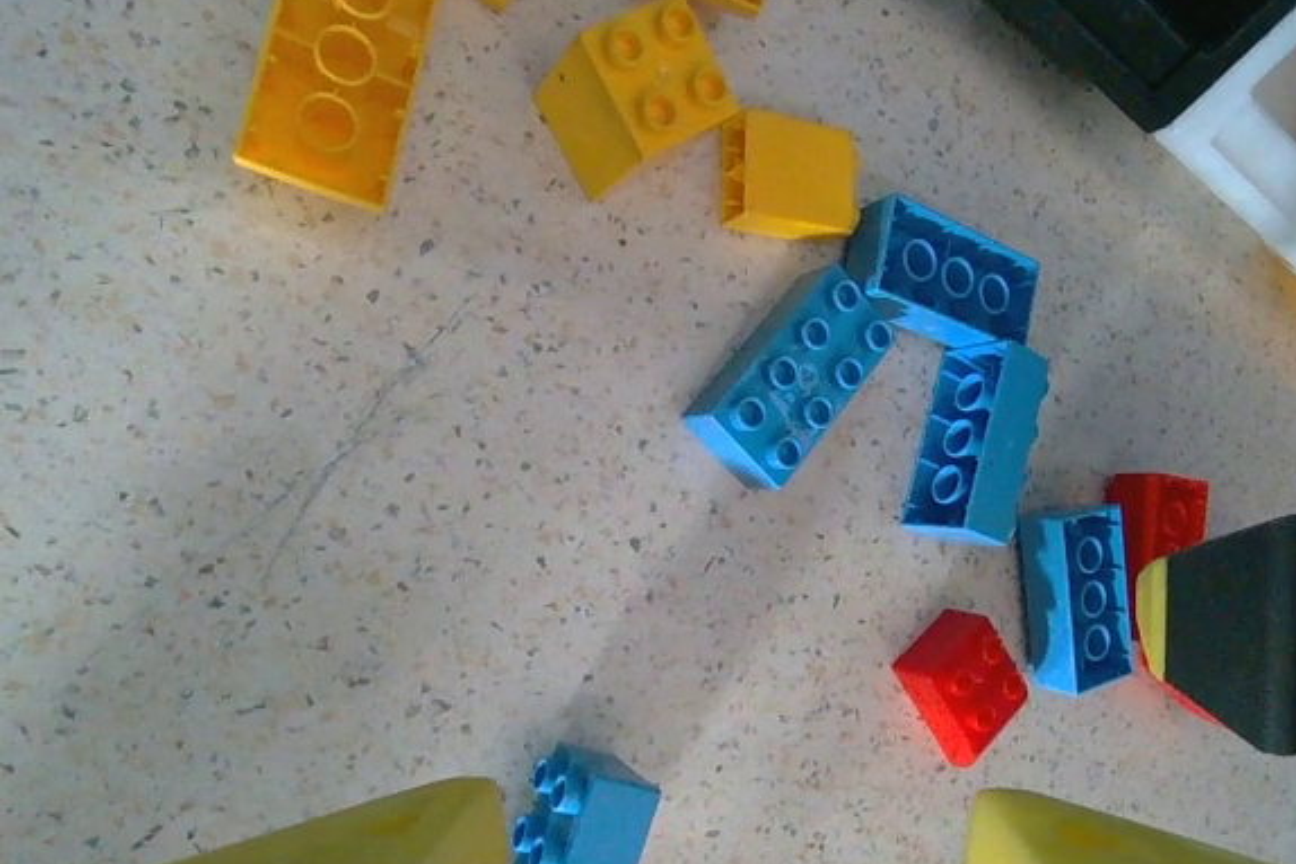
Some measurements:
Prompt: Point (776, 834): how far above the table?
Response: Approx. 0.000 m.

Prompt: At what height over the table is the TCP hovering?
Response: Approx. 0.155 m.

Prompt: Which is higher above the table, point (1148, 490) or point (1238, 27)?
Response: Point (1238, 27).

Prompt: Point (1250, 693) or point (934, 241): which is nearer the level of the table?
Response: Point (934, 241).

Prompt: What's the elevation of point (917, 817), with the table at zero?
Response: Approx. 0.000 m.

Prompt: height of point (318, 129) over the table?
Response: Approx. 0.021 m.

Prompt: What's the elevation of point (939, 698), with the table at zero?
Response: Approx. 0.016 m.

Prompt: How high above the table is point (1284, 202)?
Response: Approx. 0.037 m.

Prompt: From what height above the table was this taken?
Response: Approx. 0.235 m.

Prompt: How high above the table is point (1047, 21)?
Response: Approx. 0.029 m.

